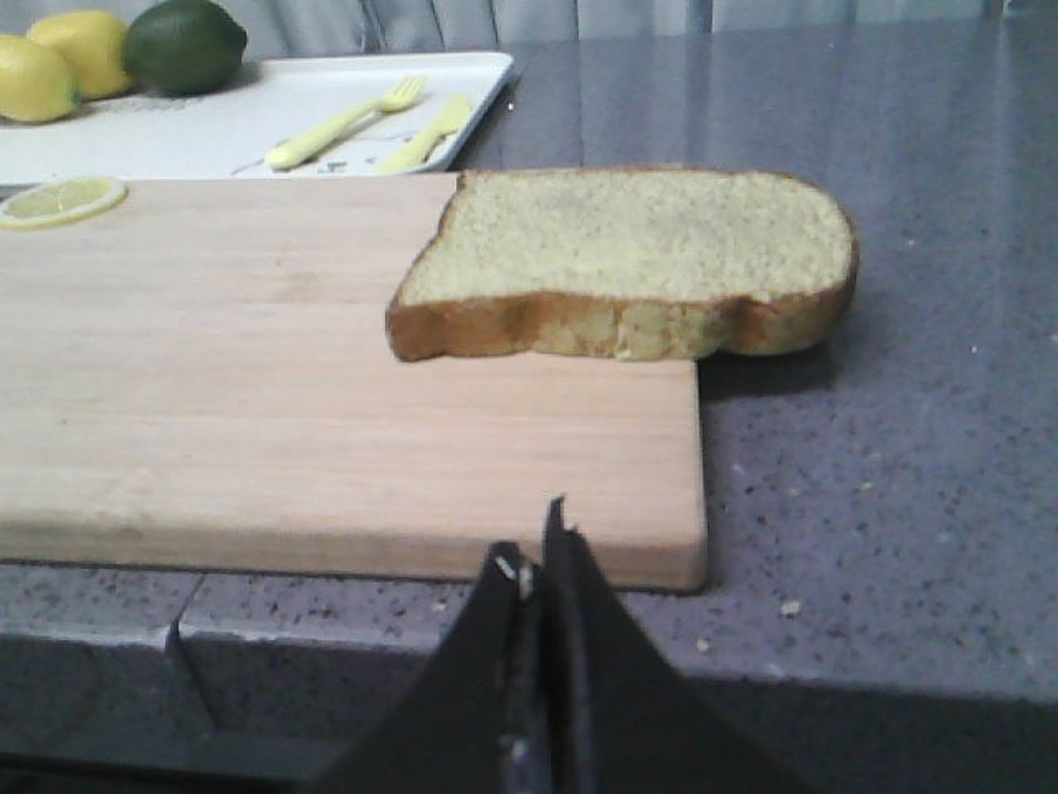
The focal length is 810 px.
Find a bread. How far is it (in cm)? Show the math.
Position in the image: (630, 263)
Opposite edges: (414, 263), (855, 263)
Span in the image = 855 - 414 = 441 px
True span ≈ 13.9 cm
Distance from the camera = focal length · true span / span in the image = 810 · 13.9 / 441 = 25.5 cm
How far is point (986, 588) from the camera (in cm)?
18.1
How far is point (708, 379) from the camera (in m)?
0.261
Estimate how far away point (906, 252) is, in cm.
32.2
